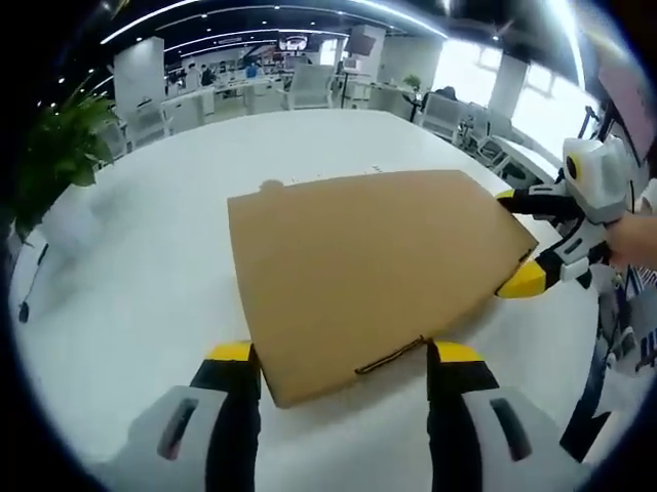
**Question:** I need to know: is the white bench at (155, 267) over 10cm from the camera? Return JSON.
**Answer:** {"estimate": true}

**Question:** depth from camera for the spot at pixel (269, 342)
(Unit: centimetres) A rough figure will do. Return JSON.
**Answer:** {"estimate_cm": 9}

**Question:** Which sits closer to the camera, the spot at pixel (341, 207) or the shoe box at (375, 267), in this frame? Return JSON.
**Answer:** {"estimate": "shoe box at (375, 267)"}

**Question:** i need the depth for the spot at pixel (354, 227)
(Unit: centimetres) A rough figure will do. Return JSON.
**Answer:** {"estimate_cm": 15}

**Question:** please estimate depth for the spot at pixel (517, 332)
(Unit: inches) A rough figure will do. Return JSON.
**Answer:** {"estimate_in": 8}

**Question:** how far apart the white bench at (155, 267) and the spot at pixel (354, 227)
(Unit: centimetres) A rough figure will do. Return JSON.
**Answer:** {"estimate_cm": 26}

